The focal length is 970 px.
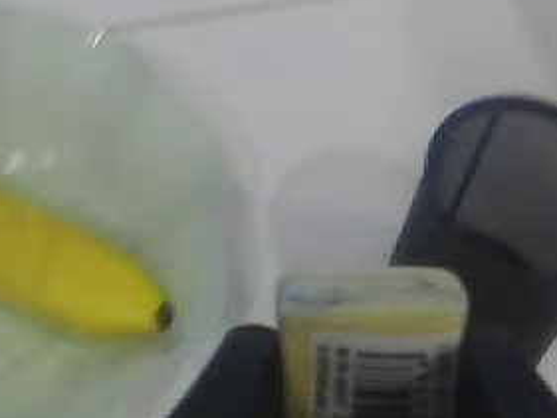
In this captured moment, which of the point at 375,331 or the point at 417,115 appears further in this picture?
the point at 417,115

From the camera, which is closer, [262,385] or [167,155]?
[262,385]

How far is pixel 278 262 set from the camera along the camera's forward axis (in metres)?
0.447

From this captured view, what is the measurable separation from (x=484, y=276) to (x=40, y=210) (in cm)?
18.3

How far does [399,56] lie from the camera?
51.9 centimetres

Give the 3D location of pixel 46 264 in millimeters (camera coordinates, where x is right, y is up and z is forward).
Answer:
(-91, -21, 396)

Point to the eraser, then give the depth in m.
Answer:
(369, 409), 0.112 m

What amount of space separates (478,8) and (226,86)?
15.7cm

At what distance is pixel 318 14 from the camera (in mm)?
529

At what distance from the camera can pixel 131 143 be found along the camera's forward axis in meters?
0.440

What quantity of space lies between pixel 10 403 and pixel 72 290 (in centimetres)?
5.3

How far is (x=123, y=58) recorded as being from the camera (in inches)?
17.24

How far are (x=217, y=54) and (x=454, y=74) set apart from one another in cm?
12.8

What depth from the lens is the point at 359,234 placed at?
458mm

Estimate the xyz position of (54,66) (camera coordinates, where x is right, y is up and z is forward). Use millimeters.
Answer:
(-101, 65, 447)

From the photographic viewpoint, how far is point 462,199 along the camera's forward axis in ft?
1.367

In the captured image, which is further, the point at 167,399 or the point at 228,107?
the point at 228,107

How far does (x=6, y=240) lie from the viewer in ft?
1.323
